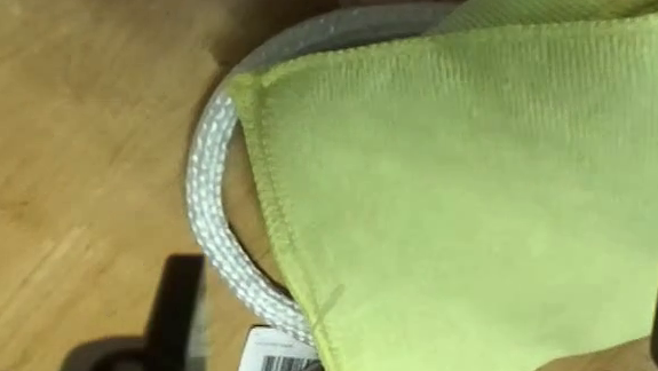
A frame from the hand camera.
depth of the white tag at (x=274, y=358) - 14.0 in.
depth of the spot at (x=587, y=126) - 9.7 in.
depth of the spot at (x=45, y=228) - 12.2 in.
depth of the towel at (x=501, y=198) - 10.7 in.
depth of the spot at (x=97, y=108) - 11.5 in.
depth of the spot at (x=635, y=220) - 11.0 in.
